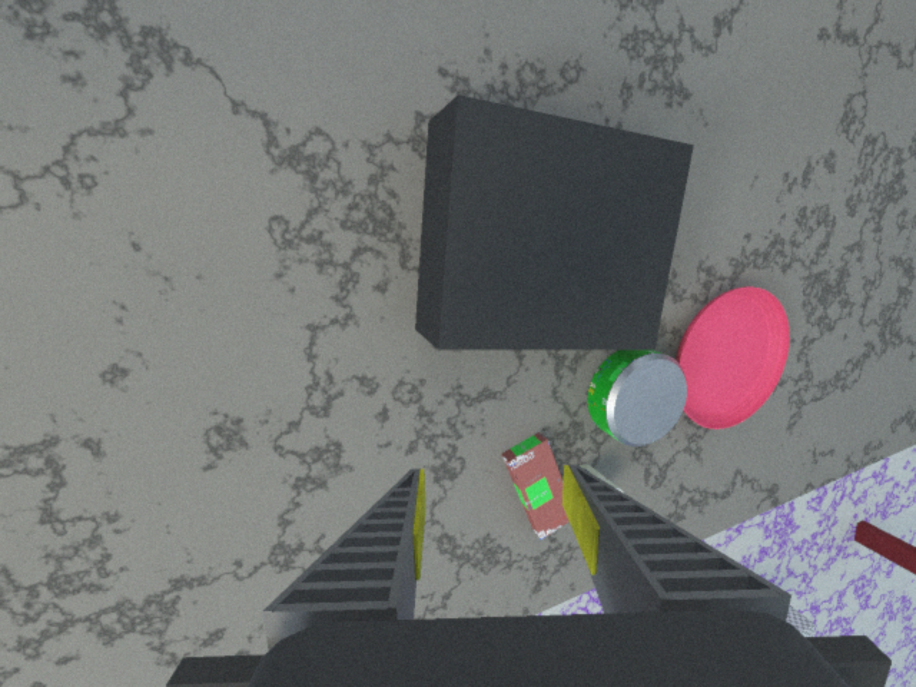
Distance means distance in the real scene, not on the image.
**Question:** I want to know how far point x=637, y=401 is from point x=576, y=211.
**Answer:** Approx. 18cm

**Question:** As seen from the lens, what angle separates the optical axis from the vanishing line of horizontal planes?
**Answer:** Approx. 66°

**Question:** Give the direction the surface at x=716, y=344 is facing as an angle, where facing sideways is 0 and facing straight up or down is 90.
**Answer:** Approx. 90°

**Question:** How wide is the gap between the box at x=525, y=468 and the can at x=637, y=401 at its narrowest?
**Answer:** Approx. 5cm

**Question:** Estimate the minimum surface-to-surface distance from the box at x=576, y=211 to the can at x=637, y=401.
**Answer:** Approx. 2cm

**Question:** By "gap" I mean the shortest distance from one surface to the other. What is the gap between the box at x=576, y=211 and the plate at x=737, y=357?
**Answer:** Approx. 8cm

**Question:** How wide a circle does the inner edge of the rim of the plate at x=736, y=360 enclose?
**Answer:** Approx. 14cm

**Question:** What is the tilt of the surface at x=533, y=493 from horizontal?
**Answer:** Approx. 1°

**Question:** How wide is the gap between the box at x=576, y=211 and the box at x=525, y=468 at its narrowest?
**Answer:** Approx. 9cm

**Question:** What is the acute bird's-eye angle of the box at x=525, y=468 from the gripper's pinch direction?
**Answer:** Approx. 69°

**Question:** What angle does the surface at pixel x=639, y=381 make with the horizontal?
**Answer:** Approx. 0°

